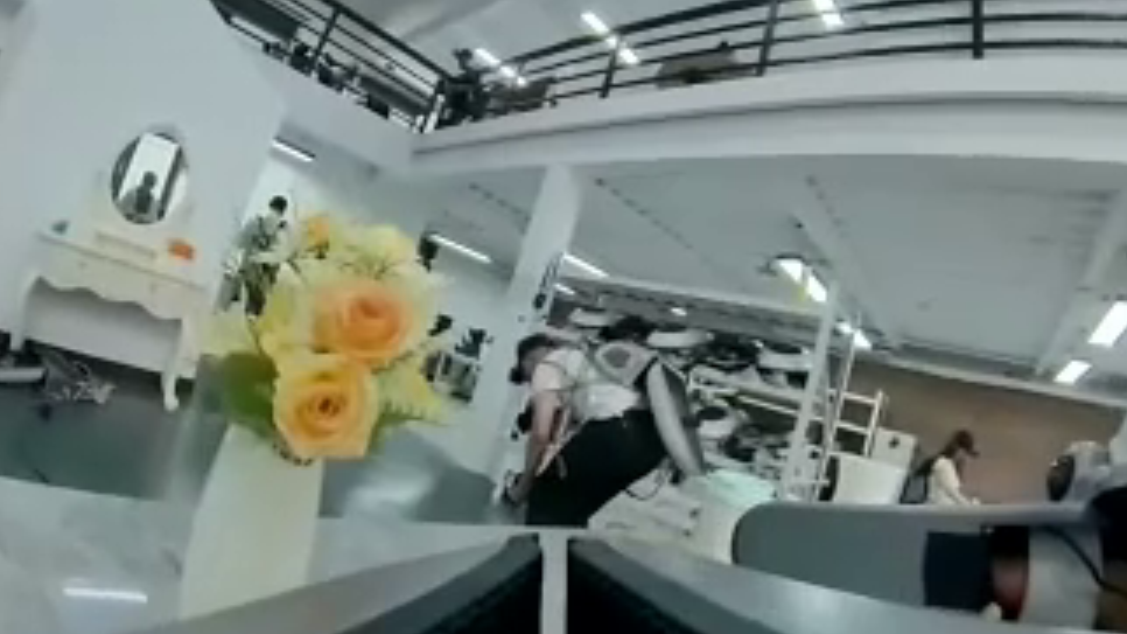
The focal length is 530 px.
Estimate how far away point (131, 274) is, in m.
2.552
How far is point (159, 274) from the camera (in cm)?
269.5
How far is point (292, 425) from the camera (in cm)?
18.5
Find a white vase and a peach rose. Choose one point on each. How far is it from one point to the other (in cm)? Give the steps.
White vase: pixel (253, 516), depth ≈ 26.2 cm
Peach rose: pixel (323, 397), depth ≈ 19.0 cm
Offset in the image plane ≈ 12.0 cm
Depth offset = 26.2 − 19.0 = 7.2 cm
Distance = √(offset in the image plane² + depth offset²) = √(12.0² + 7.2²) = 14.0 cm
